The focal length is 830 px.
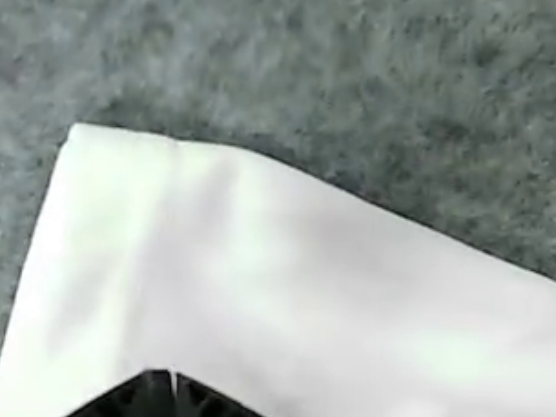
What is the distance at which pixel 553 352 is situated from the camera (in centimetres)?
17.9

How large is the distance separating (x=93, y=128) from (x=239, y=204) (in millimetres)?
31

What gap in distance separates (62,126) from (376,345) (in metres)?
0.08

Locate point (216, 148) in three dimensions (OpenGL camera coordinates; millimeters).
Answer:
(-11, 11, -154)

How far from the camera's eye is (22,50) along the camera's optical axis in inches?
5.70

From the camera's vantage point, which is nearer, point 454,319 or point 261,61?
point 261,61

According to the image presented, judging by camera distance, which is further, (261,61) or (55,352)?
(55,352)

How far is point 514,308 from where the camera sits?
0.17m

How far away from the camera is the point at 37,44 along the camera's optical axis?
144 millimetres

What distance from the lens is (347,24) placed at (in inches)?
5.75

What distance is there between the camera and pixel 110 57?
0.479 feet

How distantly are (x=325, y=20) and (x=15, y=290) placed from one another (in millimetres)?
82

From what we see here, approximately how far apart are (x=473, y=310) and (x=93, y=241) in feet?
0.26

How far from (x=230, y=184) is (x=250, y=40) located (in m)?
0.03

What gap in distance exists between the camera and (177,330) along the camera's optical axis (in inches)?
6.50

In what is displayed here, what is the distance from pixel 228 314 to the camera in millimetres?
164

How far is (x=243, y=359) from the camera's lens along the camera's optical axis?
168 millimetres

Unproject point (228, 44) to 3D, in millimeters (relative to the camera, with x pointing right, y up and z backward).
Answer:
(-9, 28, -146)

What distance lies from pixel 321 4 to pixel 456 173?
0.04 metres

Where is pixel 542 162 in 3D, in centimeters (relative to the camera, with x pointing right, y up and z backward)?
(4.9, 0.8, -16.0)
